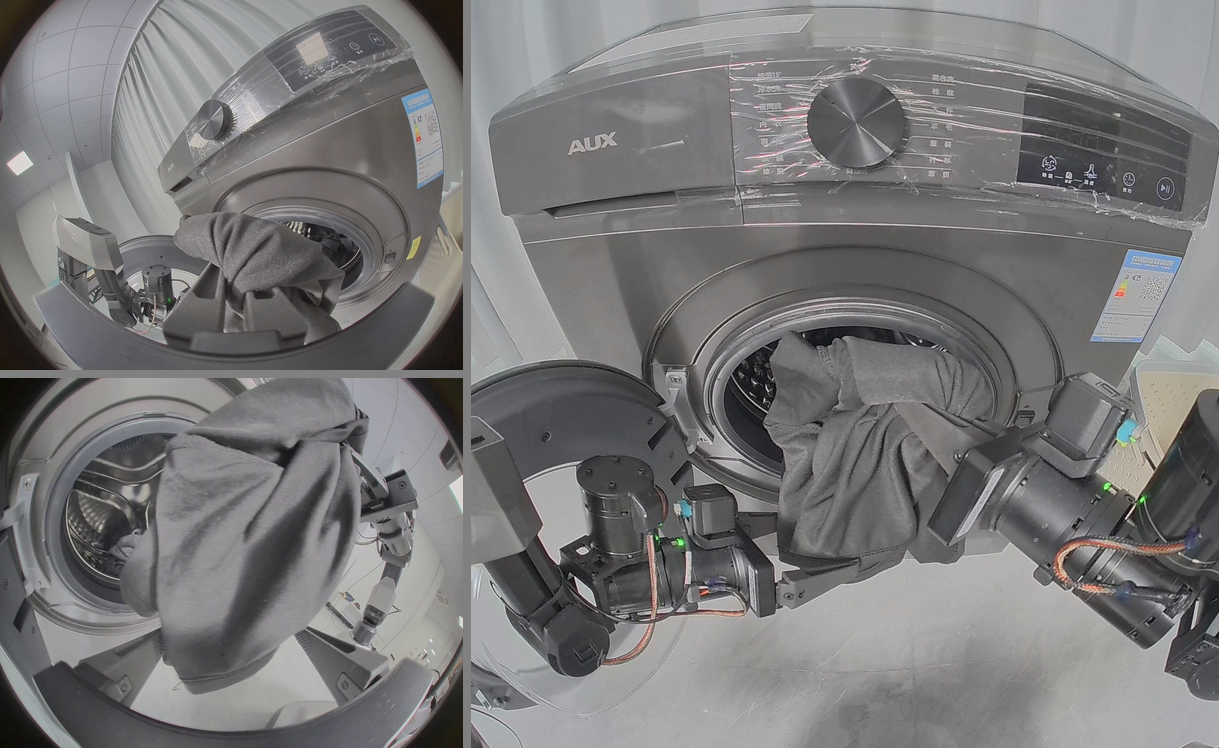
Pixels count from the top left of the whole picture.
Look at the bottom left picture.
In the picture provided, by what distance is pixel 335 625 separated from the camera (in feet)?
4.987

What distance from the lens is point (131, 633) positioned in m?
0.215

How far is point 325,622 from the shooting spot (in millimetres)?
1469

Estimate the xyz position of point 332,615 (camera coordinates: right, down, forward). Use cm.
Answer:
(188.2, 97.8, 180.8)

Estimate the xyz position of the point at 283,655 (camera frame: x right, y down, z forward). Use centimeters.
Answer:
(31.2, 56.0, 61.0)

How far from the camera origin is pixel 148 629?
0.821 ft

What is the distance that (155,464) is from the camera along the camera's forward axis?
26.8 centimetres

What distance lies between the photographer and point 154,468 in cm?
27.1

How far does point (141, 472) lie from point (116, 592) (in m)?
0.317

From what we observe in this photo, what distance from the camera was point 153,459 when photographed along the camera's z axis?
0.842ft

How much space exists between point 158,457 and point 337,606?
117.89 inches

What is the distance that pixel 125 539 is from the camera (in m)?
0.230
